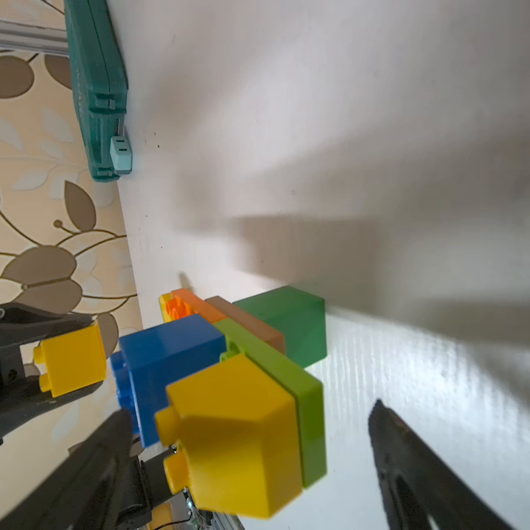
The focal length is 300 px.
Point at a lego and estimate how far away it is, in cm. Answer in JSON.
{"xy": [229, 420], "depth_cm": 7.6}
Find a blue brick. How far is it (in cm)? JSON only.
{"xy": [176, 348], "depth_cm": 11.2}
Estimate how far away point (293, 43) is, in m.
0.134
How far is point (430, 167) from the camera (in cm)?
9.7
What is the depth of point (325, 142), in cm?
12.9
